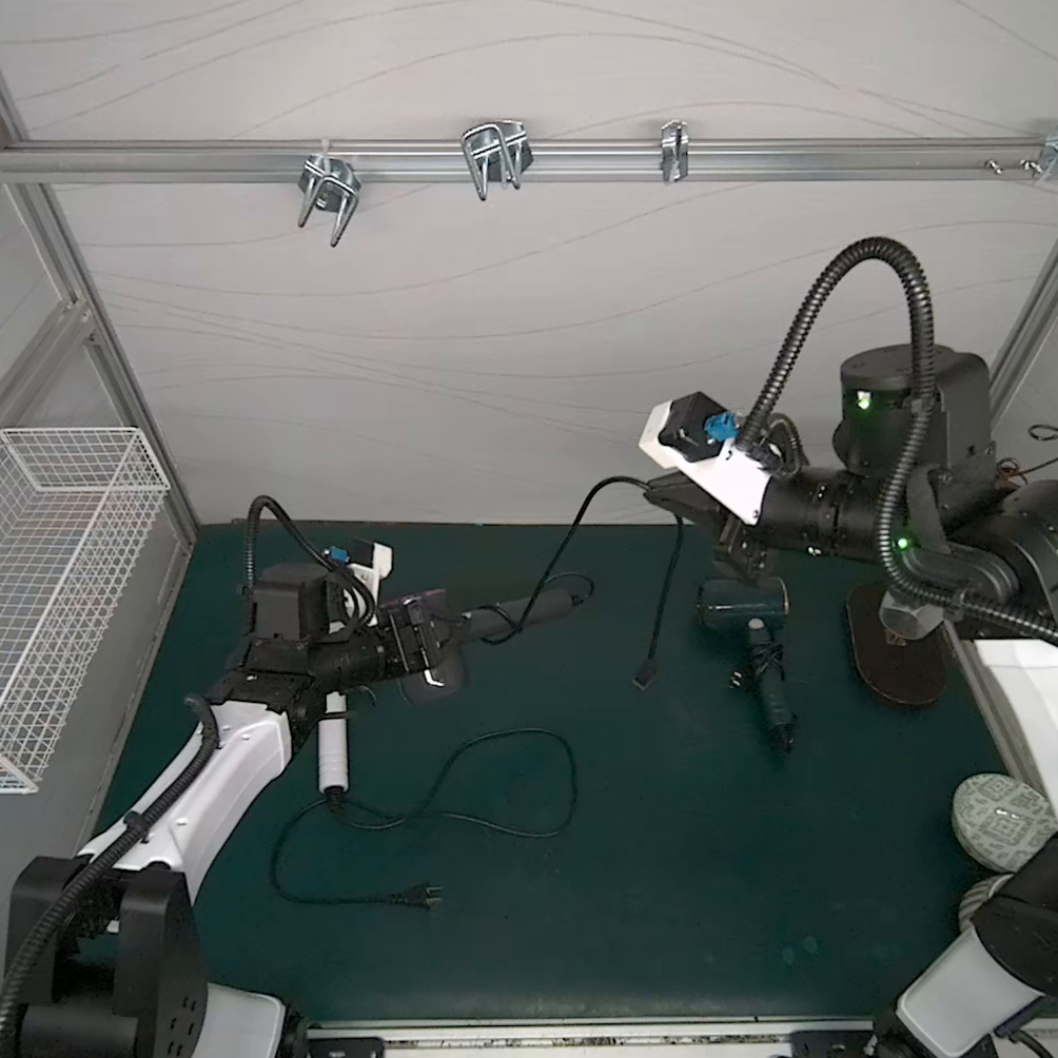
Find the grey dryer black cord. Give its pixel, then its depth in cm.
(788, 836), 91.7 cm
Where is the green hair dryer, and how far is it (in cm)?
(784, 709), 99.1 cm
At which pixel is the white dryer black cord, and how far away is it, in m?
(430, 910), 0.856 m
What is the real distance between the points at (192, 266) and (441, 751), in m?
0.679
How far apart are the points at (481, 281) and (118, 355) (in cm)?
48.7
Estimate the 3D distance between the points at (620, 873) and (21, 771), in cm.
61.6
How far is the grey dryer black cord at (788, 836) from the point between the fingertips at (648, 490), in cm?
53.9
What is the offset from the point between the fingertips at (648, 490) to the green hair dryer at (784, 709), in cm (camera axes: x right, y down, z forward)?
23.7, 22.4, 40.6
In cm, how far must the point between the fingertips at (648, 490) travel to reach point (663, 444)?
12.1
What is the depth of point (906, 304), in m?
0.363
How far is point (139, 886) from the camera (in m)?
0.433
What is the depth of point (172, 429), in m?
1.117
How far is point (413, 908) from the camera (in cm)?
85.7
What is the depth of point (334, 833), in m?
0.918
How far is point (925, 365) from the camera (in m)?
0.377
